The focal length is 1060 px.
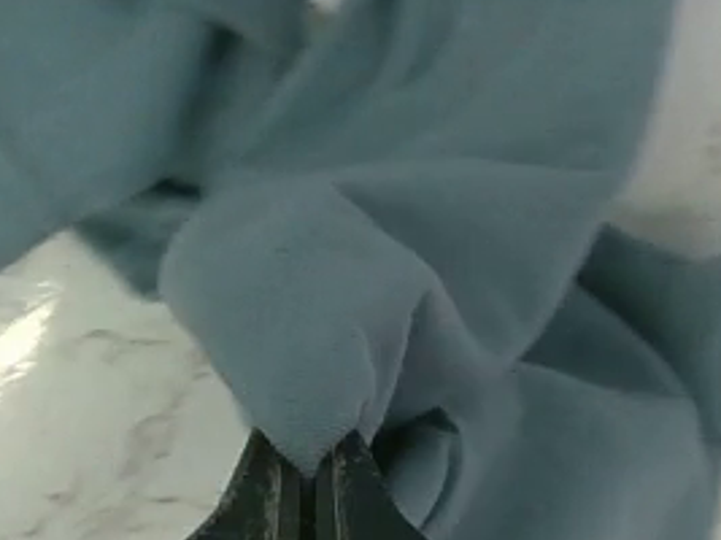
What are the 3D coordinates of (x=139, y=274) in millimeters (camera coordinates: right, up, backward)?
(-57, -1, -271)

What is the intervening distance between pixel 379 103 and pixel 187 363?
94 millimetres

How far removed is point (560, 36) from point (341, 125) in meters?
0.055

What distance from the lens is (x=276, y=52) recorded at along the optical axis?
0.248m

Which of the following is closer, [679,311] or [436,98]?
[436,98]

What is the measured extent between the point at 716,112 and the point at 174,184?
155 millimetres

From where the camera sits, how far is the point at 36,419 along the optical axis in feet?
0.951

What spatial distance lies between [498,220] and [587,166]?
0.035m

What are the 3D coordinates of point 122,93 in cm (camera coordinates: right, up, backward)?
(-5.4, 4.0, -23.9)

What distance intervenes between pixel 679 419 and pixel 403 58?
0.123 meters

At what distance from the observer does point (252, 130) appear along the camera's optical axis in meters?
0.254

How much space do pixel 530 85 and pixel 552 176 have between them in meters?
0.023

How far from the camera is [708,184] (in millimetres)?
308

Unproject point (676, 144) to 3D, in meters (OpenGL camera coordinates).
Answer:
(0.089, 0.035, -0.304)

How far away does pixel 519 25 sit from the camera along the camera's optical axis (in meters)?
0.247

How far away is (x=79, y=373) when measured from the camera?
0.289 metres

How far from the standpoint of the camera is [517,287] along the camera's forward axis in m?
0.227

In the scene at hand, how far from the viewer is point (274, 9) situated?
0.806ft

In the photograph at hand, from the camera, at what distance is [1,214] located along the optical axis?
243 mm
